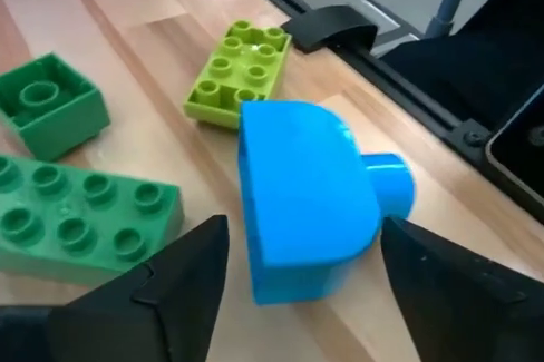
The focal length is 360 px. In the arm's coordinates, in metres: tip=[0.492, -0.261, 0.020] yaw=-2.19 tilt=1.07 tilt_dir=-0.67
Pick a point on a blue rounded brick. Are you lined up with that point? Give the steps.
Blue rounded brick: at (308, 202)
Where the gripper would land, going straight down: (309, 234)
Error right in the picture ≈ -0.002 m
Error up in the picture ≈ 0.004 m
Picture right, in the arm's axes = (cos(yaw), sin(yaw)) = (cos(-2.19), sin(-2.19)) = (-0.580, -0.814)
Picture up, in the arm's axes = (-sin(yaw), cos(yaw)) = (0.814, -0.580)
Move = error right * picture right + error up * picture up = -0.002 * (-0.580, -0.814) + 0.004 * (0.814, -0.580) = (0.004, -0.001) m
Goal = tip + move = (0.492, -0.261) + (0.004, -0.001) = (0.496, -0.262) m
Distance to move = sqrt(0.004^2 + (-0.001)^2) = 0.004 m
Lined up (within 0.02 m)? 0.004 < 0.02, so yes
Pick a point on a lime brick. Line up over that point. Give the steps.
Lime brick: at (239, 68)
Where the gripper would land, going straight down: (309, 234)
Error right in the picture ≈ -0.027 m
Error up in the picture ≈ 0.083 m
Picture right, in the arm's axes = (cos(yaw), sin(yaw)) = (cos(-2.19), sin(-2.19)) = (-0.580, -0.814)
Picture up, in the arm's axes = (-sin(yaw), cos(yaw)) = (0.814, -0.580)
Move = error right * picture right + error up * picture up = -0.027 * (-0.580, -0.814) + 0.083 * (0.814, -0.580) = (0.083, -0.026) m
Goal = tip + move = (0.492, -0.261) + (0.083, -0.026) = (0.575, -0.287) m
Distance to move = sqrt(0.083^2 + (-0.026)^2) = 0.087 m
Already lined up (within 0.02 m)? 0.087 >= 0.02, so no
